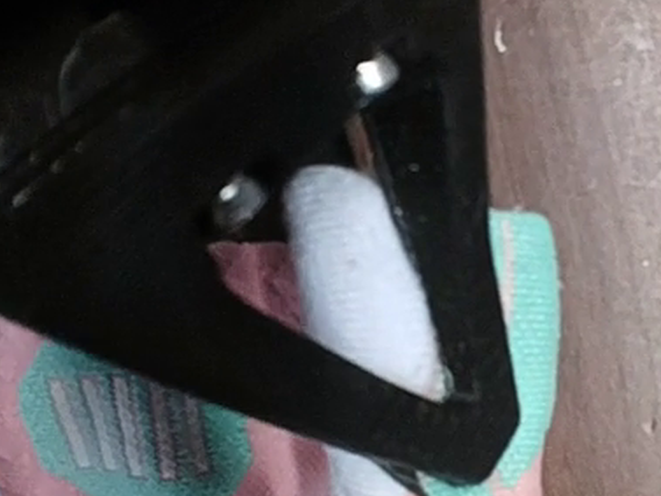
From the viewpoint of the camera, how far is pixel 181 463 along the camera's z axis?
119mm

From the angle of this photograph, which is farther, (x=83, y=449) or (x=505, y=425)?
(x=83, y=449)

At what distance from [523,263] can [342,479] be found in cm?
4.7

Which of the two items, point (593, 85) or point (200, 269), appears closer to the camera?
point (200, 269)

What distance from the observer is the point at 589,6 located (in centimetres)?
12.1

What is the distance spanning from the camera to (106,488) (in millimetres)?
120

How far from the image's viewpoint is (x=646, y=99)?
0.116 meters

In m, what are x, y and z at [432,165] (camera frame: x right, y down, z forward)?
(0.013, -0.010, 0.073)

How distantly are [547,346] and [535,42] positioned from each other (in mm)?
70

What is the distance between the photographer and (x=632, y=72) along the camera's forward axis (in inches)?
4.61

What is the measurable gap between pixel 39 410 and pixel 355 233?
0.087m

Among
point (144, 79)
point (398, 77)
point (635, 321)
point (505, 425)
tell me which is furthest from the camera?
point (635, 321)

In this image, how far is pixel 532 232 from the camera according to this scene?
0.331 feet

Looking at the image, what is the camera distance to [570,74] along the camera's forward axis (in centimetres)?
12.0

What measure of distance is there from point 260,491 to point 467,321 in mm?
70

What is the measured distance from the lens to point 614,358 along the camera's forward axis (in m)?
0.113

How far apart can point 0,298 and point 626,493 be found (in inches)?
4.87

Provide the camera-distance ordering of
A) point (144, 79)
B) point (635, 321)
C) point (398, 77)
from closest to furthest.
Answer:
point (144, 79), point (398, 77), point (635, 321)

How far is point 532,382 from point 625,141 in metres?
0.060

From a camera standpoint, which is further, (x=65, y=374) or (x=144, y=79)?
(x=65, y=374)

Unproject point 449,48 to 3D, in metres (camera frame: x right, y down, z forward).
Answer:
(0.013, -0.023, 0.064)

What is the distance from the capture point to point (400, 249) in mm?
79

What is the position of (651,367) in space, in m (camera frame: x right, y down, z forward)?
(0.068, 0.026, 0.111)
